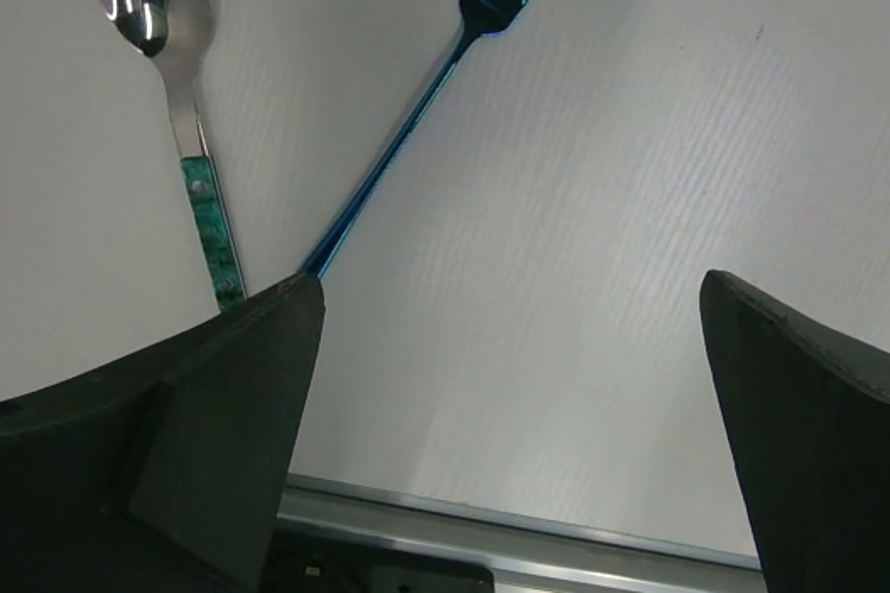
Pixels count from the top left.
Q1. A mislabeled point sits on the green-handled spoon at pixel (168, 70) although it was supposed to mark the blue fork at pixel (438, 93). Is the mistake an offset to the left or right?
A1. Left

Q2. Which side of the frame, right or left, would you cut away to lose the green-handled spoon at pixel (168, 70) while keeping the blue fork at pixel (438, 93)?
A2. Left

